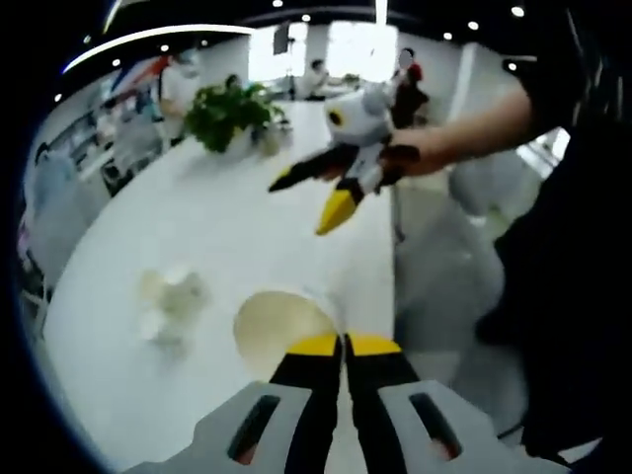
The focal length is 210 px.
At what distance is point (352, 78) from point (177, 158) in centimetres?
366.0

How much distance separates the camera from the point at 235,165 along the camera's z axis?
659 millimetres

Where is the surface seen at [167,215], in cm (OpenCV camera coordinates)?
(-50.2, -7.9, 46.4)

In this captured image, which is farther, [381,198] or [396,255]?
[381,198]

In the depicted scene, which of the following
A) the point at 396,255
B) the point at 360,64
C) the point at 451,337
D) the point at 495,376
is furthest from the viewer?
the point at 360,64

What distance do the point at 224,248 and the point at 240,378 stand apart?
0.885ft

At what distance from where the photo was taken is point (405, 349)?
30.0cm

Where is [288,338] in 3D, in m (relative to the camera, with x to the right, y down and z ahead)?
(-0.026, 0.051, 0.103)

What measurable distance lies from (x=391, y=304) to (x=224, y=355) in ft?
0.959

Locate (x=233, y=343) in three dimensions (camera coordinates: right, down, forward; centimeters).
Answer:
(-16.5, 15.9, 27.6)

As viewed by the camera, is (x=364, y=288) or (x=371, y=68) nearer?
(x=364, y=288)

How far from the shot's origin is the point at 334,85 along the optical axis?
9.416 feet

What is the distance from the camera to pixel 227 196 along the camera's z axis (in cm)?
52.9

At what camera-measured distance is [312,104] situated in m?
1.477

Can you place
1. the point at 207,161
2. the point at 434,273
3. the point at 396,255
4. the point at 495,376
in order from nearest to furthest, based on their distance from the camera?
1. the point at 495,376
2. the point at 434,273
3. the point at 396,255
4. the point at 207,161

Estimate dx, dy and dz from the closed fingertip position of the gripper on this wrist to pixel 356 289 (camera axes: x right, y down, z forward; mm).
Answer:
(36, 32, 239)

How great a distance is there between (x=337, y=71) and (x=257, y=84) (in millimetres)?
4512

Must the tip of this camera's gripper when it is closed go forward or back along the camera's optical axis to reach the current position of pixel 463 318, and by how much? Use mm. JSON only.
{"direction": "forward", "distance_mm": 116}

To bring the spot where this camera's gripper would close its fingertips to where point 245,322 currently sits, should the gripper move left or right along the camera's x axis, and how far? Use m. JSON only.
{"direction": "left", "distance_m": 0.051}

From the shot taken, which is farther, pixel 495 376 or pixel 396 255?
pixel 396 255

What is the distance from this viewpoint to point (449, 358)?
220mm

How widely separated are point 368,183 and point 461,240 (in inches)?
7.29

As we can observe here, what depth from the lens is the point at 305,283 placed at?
0.365 m

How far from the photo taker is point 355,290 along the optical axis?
362mm

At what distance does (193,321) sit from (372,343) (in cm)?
34.4

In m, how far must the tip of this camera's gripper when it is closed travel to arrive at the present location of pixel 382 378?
0.060

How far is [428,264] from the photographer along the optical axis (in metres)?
0.345
